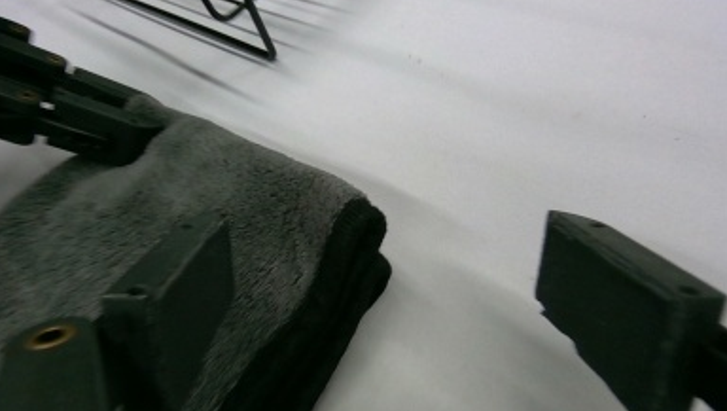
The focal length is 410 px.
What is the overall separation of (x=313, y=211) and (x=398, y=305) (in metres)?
0.042

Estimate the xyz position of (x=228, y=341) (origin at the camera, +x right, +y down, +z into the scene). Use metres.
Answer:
(-0.038, 0.038, 0.113)

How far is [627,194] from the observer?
140 mm

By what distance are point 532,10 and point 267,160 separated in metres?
0.150

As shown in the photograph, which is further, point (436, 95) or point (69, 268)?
point (436, 95)

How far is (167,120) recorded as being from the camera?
0.171 metres

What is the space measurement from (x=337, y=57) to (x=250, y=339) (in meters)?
0.149

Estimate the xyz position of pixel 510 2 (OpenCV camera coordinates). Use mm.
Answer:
(73, -101, 206)

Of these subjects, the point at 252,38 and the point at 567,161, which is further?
the point at 252,38

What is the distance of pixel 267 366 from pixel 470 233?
0.078 m

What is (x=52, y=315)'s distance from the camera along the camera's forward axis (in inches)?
4.68

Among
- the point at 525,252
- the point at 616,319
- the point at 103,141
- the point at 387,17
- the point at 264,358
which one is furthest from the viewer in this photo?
the point at 387,17

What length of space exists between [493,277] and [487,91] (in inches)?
3.33

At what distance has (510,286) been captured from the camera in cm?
13.1

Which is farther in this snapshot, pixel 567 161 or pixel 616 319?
pixel 567 161

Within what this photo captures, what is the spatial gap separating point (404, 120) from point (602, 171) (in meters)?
0.077

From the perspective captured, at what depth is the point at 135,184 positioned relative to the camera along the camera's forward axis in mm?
154

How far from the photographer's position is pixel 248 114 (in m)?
0.198

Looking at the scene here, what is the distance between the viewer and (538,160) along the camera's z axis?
0.506 ft

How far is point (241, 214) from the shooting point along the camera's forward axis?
0.441ft

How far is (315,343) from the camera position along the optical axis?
115 millimetres

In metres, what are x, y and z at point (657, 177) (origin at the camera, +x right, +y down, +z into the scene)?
(0.099, -0.010, 0.142)

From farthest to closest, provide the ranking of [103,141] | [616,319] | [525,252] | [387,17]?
1. [387,17]
2. [103,141]
3. [525,252]
4. [616,319]
